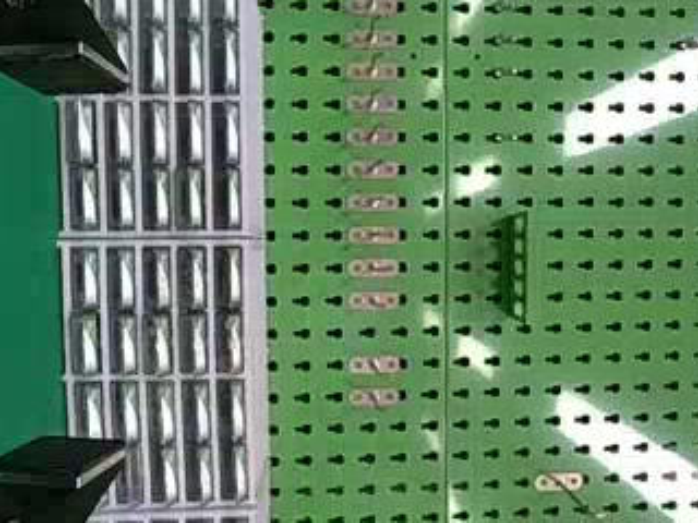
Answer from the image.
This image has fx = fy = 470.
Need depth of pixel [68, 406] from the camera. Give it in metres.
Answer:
approx. 0.562 m
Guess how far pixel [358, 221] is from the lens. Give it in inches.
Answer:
approx. 28.3 in
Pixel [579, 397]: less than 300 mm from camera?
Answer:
no
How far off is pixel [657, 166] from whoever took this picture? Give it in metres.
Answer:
approx. 0.735 m
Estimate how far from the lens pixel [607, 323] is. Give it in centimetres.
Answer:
approx. 73.6 cm
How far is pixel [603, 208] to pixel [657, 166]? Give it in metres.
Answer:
approx. 0.111 m
